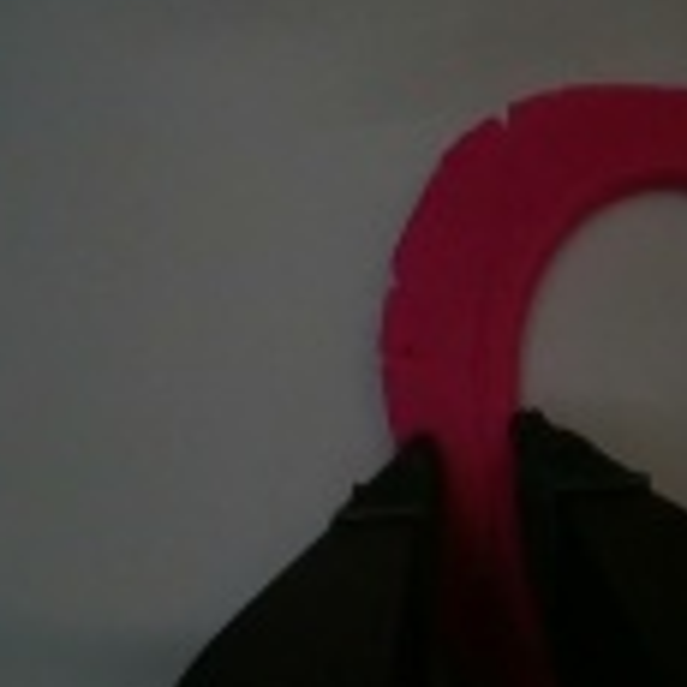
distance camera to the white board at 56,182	17.2 centimeters
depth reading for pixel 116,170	16.9 centimeters
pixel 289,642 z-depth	9.2 centimeters
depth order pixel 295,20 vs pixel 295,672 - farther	pixel 295,20
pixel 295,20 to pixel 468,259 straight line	4.8 centimeters
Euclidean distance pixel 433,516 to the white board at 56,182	8.5 centimeters
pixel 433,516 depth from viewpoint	13.1 centimeters
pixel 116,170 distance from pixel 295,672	10.0 centimeters
